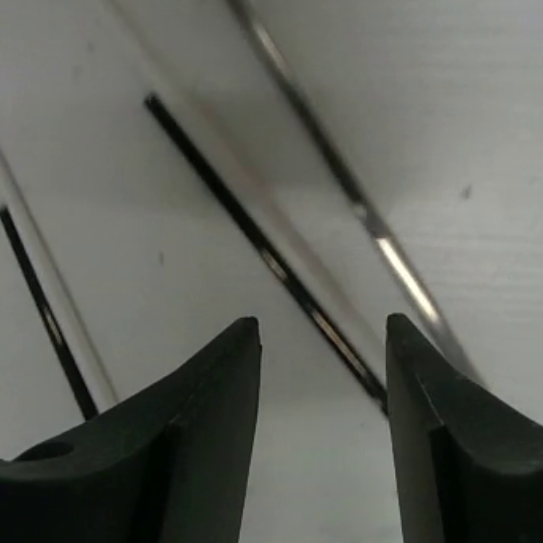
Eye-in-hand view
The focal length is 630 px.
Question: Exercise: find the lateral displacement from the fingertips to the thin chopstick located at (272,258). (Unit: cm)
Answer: Left: 1.5 centimetres

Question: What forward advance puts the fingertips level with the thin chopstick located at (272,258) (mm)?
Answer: 33 millimetres

